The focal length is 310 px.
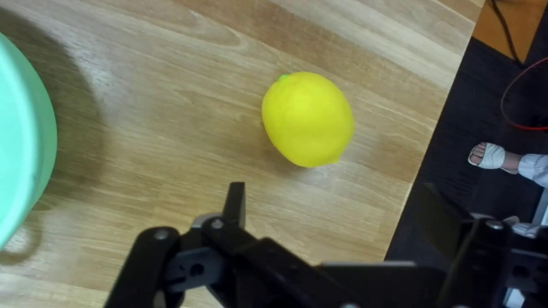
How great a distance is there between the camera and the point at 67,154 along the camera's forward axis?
0.189 meters

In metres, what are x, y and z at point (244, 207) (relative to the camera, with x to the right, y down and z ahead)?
(-0.013, 0.023, 0.137)

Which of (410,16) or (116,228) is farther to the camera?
(410,16)

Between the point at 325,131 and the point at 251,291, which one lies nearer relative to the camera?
the point at 251,291

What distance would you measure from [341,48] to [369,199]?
0.115 m

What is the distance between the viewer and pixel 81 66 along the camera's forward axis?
0.605ft

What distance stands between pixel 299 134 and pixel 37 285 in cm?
18.6

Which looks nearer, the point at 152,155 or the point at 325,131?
the point at 325,131

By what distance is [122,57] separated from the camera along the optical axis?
0.620ft

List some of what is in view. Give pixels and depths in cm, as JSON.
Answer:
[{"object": "green pot", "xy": [45, 128], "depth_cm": 15.0}, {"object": "lemon", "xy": [308, 119], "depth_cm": 16.9}]

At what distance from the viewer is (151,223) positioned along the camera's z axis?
0.675ft

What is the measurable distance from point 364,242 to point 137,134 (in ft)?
0.602

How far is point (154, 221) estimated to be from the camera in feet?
0.676

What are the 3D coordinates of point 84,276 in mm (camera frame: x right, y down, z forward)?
(-121, 77, 200)

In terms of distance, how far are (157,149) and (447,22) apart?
0.759 ft

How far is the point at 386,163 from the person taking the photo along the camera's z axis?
24.2cm

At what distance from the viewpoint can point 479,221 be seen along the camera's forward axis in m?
0.118

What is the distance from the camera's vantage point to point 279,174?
0.222 meters
